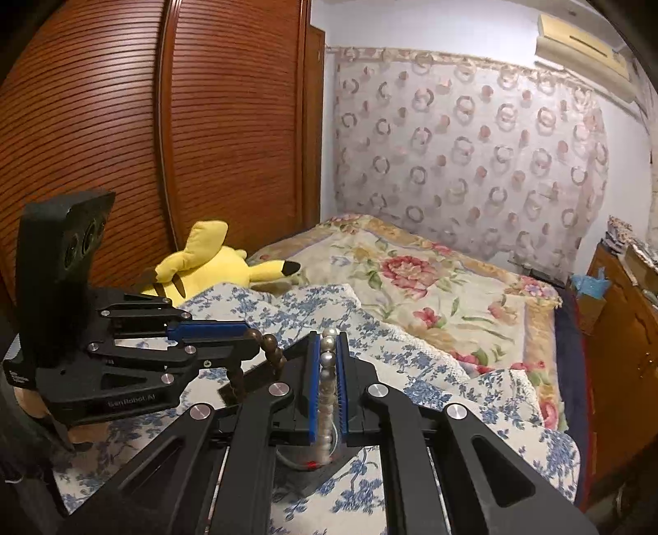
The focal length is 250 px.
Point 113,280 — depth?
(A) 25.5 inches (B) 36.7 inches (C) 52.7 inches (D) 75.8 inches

(A)

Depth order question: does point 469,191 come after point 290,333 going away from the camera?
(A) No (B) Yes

(B)

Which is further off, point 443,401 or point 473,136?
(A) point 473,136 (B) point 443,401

(A)

